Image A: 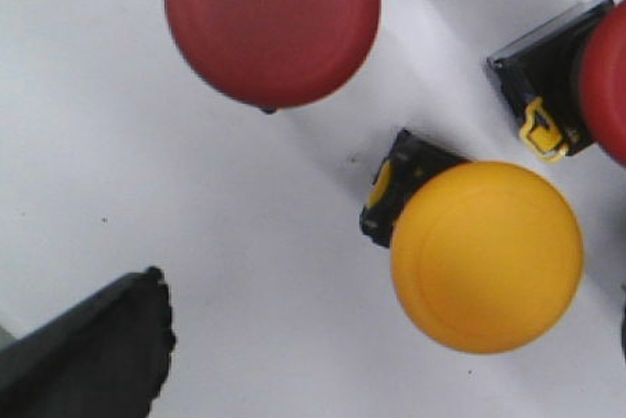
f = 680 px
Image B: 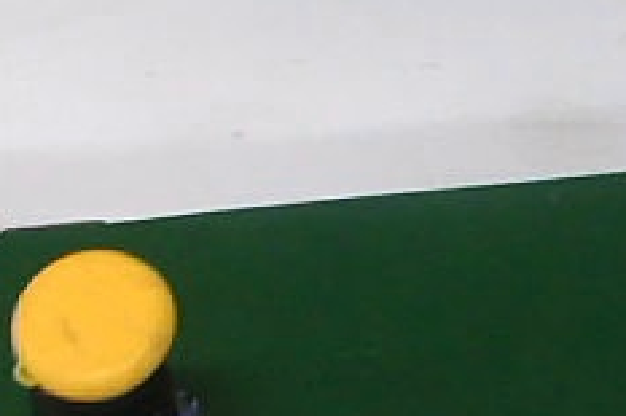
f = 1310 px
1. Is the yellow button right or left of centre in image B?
left
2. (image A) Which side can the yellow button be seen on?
right
